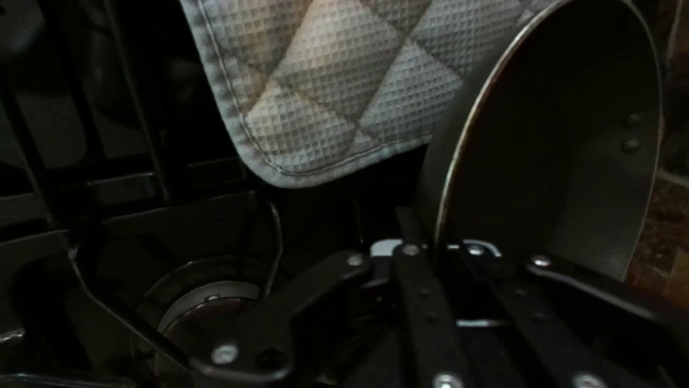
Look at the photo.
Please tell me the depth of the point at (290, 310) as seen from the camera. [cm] Approximately 9.8 centimeters.
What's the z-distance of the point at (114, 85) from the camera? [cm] Somewhere near 22.0 centimeters.
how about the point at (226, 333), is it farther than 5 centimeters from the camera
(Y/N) Y
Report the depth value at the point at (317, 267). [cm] Roughly 11.8 centimeters from the viewpoint.
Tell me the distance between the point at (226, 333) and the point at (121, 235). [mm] I get 166 millimeters.
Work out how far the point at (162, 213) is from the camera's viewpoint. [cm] Maybe 22.7 centimeters.
